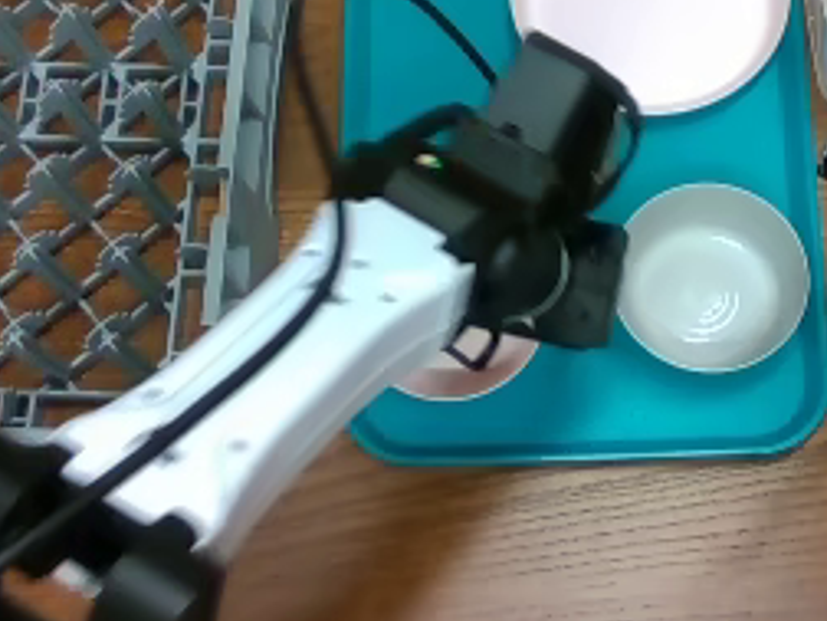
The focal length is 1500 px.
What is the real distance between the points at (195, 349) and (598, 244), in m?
0.299
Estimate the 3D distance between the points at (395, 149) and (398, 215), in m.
0.039
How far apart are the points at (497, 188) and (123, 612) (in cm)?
23.9
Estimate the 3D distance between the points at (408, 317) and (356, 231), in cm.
3.8
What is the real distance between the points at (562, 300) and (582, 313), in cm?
1.2
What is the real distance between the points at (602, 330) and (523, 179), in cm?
13.4
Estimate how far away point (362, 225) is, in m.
0.565
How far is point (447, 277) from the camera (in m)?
0.562
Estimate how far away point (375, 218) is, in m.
0.570
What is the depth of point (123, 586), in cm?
42.5
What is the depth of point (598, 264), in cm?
76.0
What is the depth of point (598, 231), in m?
0.763
